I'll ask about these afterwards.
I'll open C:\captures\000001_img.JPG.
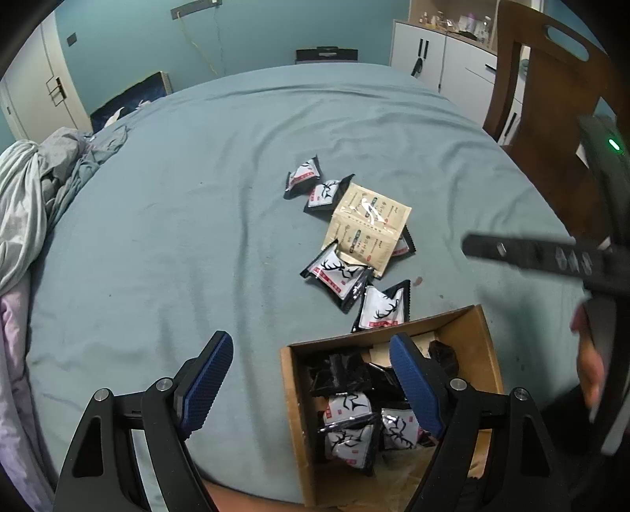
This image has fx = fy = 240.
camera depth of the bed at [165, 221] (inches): 12.7
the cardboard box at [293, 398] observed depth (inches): 6.6
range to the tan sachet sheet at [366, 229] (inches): 10.0
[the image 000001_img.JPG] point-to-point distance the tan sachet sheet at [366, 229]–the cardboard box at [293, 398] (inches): 7.1
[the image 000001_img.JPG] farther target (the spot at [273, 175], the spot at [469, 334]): spot at [273, 175]
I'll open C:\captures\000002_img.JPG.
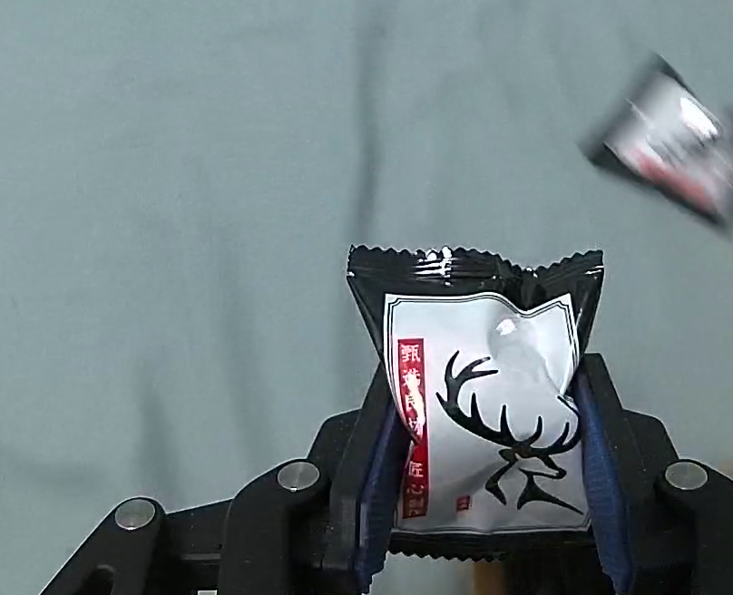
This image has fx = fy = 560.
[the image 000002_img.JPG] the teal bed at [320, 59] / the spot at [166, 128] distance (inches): 3.9
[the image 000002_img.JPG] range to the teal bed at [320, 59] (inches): 11.6
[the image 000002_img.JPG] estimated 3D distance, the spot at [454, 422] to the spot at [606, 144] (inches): 7.6
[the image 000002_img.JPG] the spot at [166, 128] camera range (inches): 12.0
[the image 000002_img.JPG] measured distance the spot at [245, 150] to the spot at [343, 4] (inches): 4.4
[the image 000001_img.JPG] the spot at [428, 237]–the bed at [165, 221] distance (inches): 15.0
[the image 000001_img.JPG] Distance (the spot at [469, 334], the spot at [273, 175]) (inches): 13.4
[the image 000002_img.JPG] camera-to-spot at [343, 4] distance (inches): 12.1
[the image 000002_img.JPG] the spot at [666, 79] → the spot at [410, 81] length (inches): 5.3
